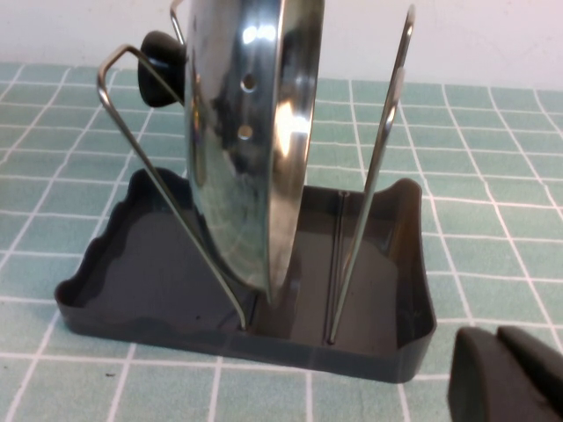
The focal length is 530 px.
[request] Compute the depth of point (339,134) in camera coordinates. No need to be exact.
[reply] about 54 cm
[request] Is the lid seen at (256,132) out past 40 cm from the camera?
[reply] nope
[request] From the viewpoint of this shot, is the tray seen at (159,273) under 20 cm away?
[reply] nope
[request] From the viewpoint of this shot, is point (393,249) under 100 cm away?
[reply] yep
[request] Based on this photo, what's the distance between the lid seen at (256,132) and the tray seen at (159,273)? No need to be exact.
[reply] about 19 cm
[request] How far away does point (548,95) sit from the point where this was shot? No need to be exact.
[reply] about 64 cm
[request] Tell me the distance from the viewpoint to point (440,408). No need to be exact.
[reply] about 30 cm
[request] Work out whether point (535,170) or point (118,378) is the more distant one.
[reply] point (535,170)
